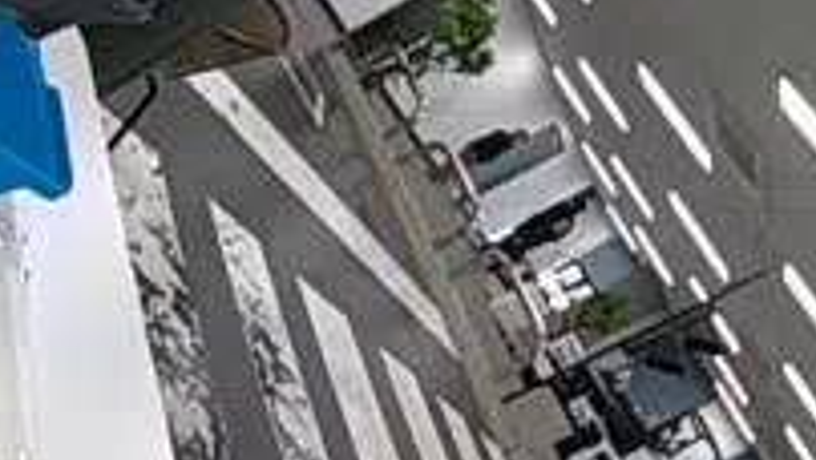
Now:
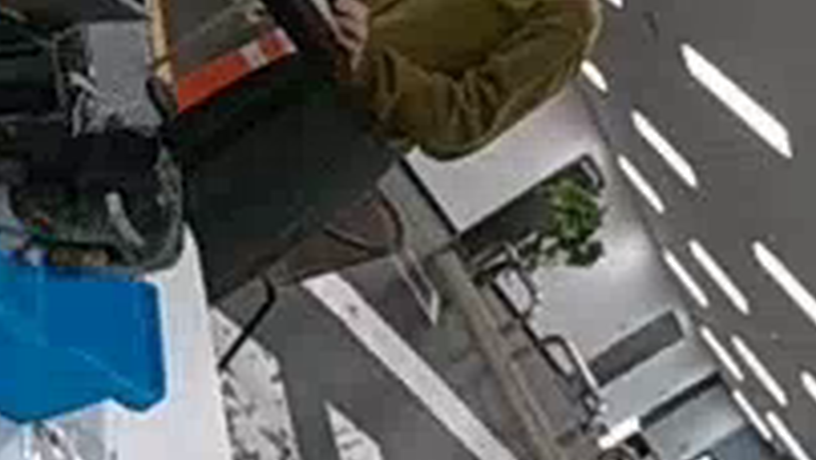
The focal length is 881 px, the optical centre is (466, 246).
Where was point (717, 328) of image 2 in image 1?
[597, 145]
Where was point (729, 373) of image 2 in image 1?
[603, 187]
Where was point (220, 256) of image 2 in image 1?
[107, 55]
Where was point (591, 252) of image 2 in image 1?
[481, 61]
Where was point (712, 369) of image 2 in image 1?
[589, 183]
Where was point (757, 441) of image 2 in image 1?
[623, 252]
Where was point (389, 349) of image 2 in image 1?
[272, 148]
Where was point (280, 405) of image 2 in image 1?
[161, 199]
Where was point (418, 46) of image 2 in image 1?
out of view
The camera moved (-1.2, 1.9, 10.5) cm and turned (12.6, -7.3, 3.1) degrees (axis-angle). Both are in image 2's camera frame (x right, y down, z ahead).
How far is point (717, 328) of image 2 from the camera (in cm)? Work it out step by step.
In image 1: (597, 145)
Lens distortion: small
Without the rotation = (597, 145) rotated by (-12.6, 7.3, -3.1) degrees = (714, 329)
Disparity in x = 714 - 717 = -3 px, too small to triangulate
Depth ~ 760.8 cm
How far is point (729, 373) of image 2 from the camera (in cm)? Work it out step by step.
In image 1: (603, 187)
Lens distortion: small
Without the rotation = (603, 187) rotated by (-12.6, 7.3, -3.1) degrees = (725, 372)
Disparity in x = 725 - 729 = -4 px, too small to triangulate
Depth ~ 751.2 cm
